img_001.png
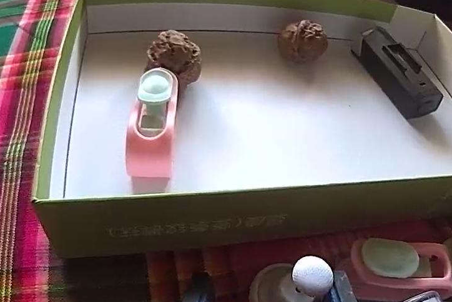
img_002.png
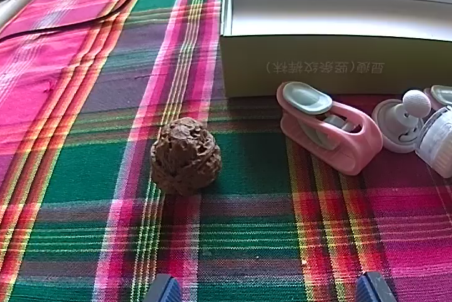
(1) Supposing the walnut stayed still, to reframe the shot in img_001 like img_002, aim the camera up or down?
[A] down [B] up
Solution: B
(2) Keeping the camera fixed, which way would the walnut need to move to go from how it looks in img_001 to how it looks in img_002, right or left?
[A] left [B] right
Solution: A
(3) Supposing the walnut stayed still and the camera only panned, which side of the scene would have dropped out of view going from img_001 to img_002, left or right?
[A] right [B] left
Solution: B
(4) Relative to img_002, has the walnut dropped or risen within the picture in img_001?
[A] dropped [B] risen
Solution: B
